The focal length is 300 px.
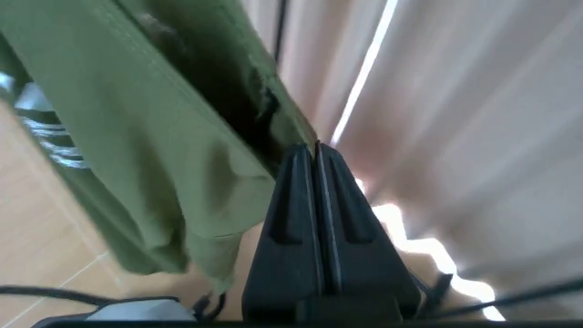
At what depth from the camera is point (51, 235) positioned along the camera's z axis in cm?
93.1

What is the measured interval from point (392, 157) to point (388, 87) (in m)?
0.232

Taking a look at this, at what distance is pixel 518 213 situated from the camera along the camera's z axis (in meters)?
0.730

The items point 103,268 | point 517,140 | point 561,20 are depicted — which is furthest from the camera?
point 103,268

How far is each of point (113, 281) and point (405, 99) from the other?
3.170ft

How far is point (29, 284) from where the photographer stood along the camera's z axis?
0.860 meters

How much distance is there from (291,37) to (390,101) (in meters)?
0.319

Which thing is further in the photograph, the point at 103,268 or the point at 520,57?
the point at 103,268

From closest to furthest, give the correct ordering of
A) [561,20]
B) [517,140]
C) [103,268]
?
[561,20] < [517,140] < [103,268]

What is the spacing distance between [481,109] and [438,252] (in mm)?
563

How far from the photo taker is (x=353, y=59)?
0.715 metres

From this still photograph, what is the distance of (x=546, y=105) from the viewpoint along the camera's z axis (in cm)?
53.2

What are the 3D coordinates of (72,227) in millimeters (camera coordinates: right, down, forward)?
(-706, 196, 948)

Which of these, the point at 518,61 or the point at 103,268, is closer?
the point at 518,61

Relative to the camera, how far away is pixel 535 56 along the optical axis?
492mm

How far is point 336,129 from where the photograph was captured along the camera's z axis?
0.929 m

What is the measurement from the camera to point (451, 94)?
2.050ft

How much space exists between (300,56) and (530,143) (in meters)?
0.574

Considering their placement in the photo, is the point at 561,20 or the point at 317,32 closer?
the point at 561,20

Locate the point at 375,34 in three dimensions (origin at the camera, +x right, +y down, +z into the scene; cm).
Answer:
(18.5, -28.7, 63.8)

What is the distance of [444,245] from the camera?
986 millimetres

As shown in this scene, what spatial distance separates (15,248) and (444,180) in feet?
4.236

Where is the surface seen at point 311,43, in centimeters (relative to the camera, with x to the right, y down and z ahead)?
(5.3, -31.8, 76.2)
